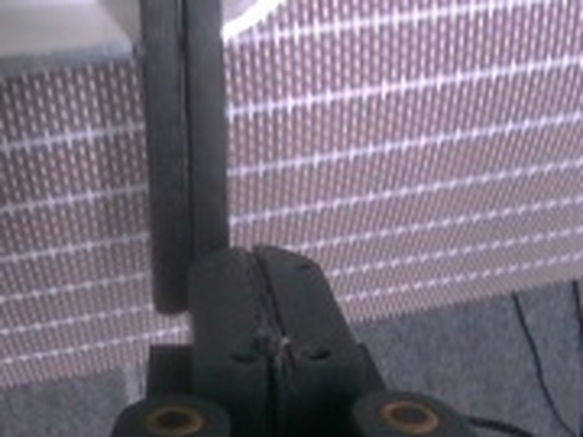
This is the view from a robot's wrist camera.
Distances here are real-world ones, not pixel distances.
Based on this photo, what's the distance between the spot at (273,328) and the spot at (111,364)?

Approximately 101 mm

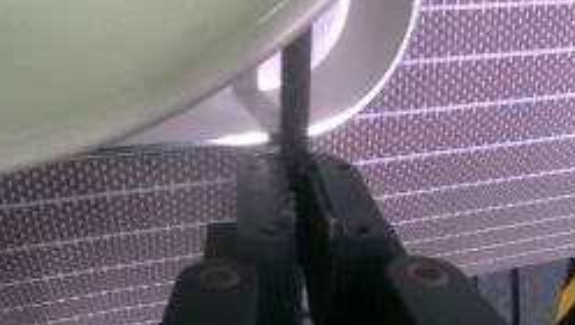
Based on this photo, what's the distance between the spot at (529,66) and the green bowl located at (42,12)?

Approximately 123 mm

